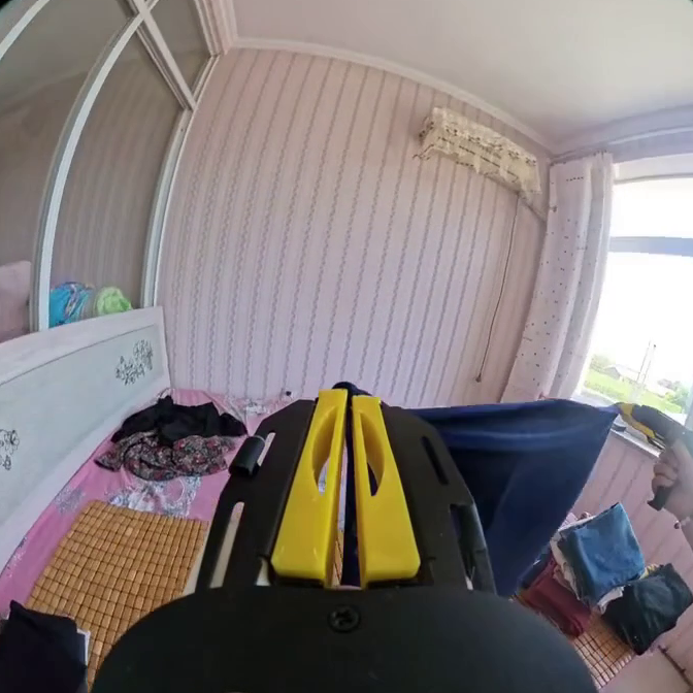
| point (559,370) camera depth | 210.1cm. |
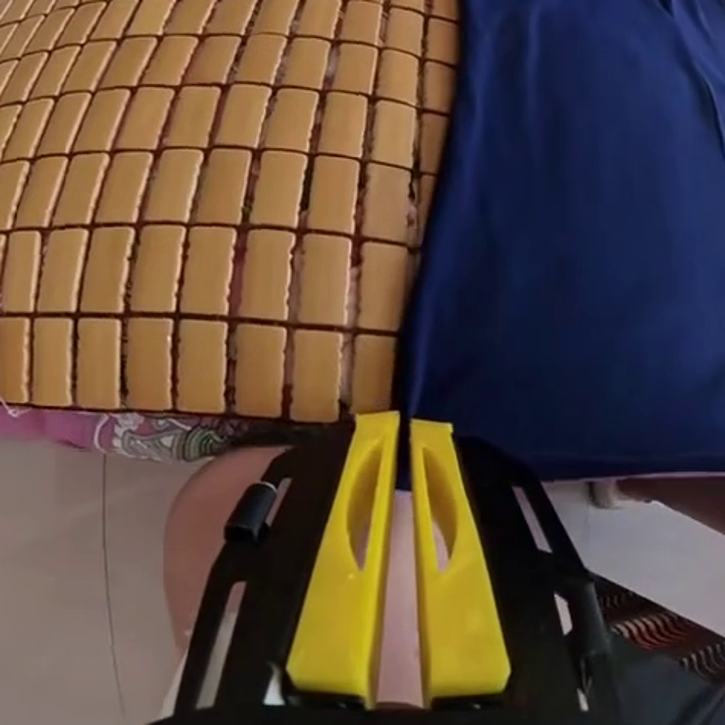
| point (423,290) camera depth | 22.7cm. |
